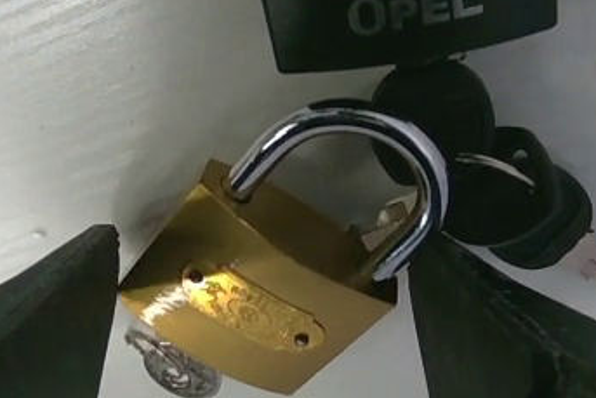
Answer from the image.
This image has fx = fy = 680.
- the key at x=563, y=242 depth (from camera): 141 mm
- the padlock at x=251, y=282 width across: 45 mm
- range to the padlock at x=251, y=282: 133 mm
